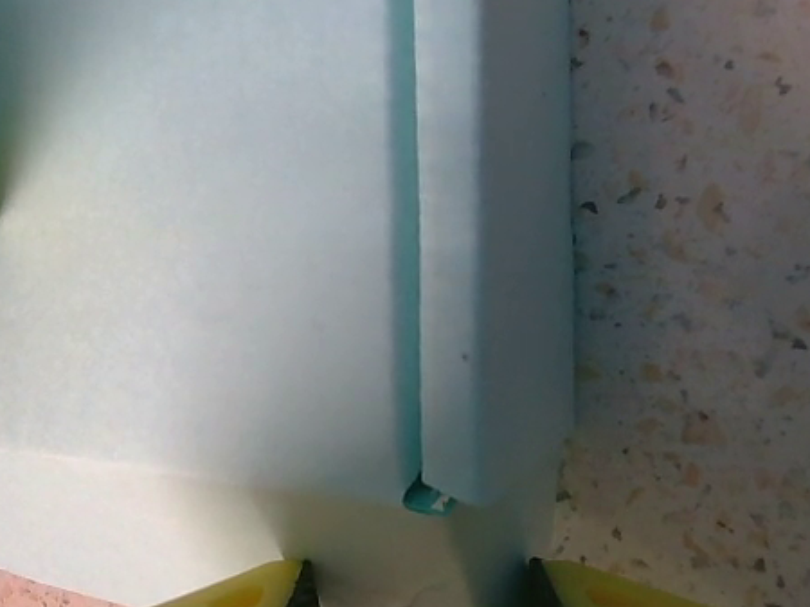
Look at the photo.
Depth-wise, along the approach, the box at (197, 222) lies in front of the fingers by 1.1 cm.
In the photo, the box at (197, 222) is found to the left of the gripper.
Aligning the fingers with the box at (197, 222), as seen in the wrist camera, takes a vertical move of 4.8 cm up.
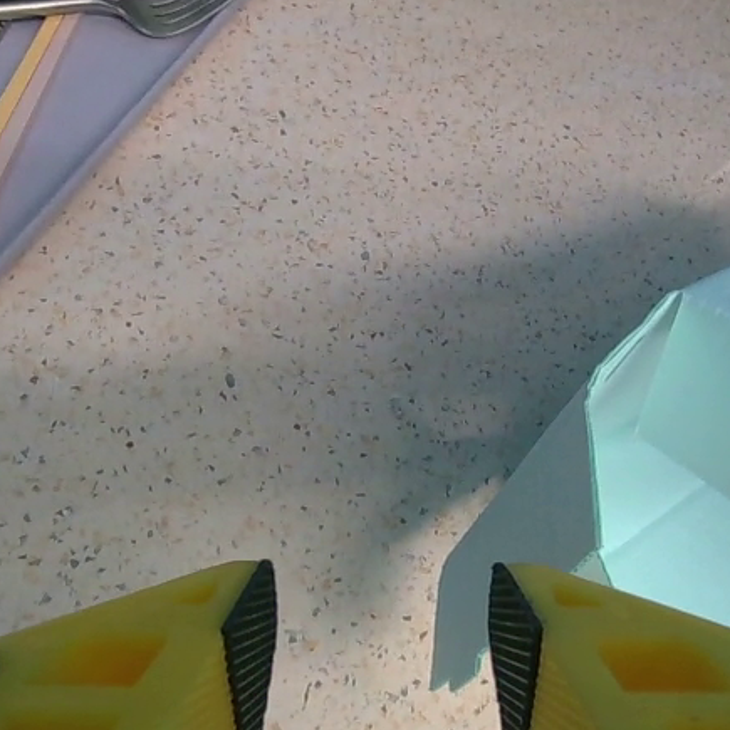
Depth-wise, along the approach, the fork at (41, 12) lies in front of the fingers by 23.9 cm.
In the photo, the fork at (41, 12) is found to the left of the gripper.
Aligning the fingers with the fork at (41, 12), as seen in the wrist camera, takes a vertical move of 7.8 cm up.
